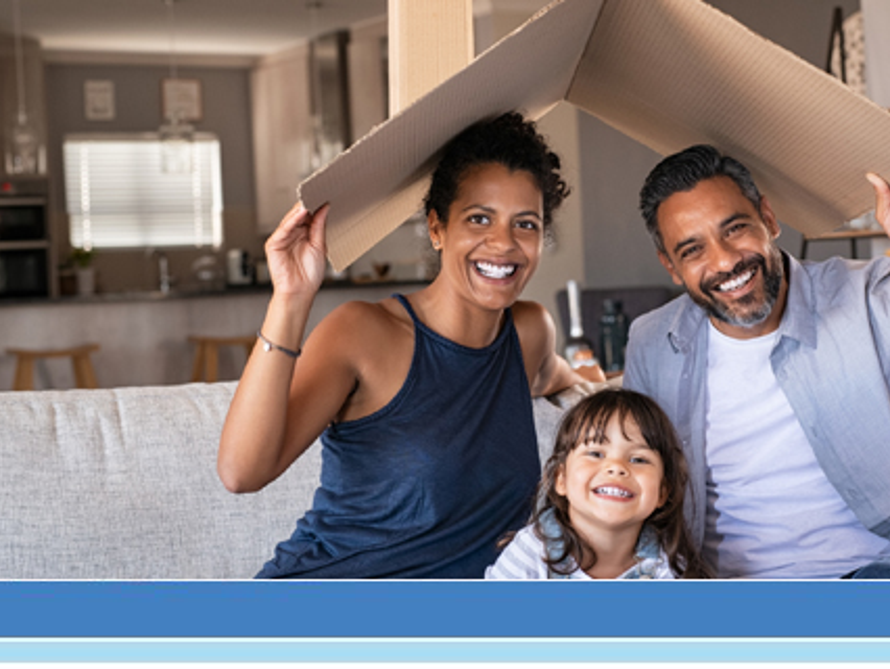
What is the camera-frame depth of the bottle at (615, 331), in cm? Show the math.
Opposite edges: (613, 298), (613, 372)
Actual size across the line of sight ≈ 21.6 cm
Size in pixels = 372 - 298 = 74 px
Focal length ≈ 1080 px
Depth = focal length · actual size / size in pixels = 1080 · 21.6 / 74 = 315.2 cm
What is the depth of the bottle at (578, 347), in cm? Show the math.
Opposite edges: (569, 280), (591, 369)
Actual size across the line of sight ≈ 24.3 cm
Size in pixels = √((591 - 569)² + (369 - 280)²) = 92 px
Depth = focal length · actual size / size in pixels = 1080 · 24.3 / 92 = 285.3 cm
